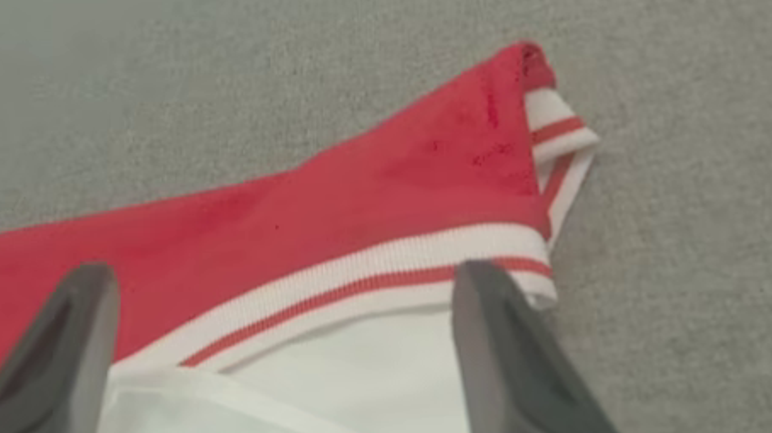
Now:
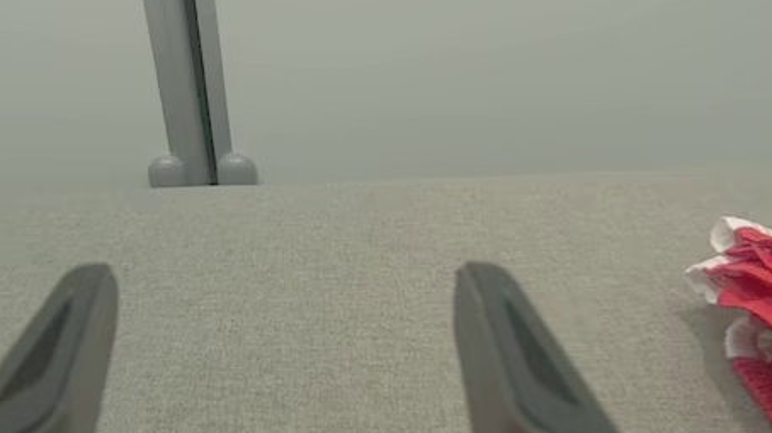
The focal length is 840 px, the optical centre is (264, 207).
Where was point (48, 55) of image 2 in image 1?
out of view
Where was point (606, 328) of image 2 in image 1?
out of view
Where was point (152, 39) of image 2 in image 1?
out of view
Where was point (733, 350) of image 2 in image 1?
out of view
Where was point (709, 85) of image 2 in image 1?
out of view
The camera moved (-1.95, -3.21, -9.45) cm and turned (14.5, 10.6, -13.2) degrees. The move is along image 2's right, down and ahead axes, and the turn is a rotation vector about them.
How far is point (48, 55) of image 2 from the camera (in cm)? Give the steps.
In image 1: out of view, so can't triangulate
Depth by eye ≈ 83.6 cm
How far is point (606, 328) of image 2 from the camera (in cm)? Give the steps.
In image 1: out of view, so can't triangulate
Depth by eye ≈ 36.1 cm
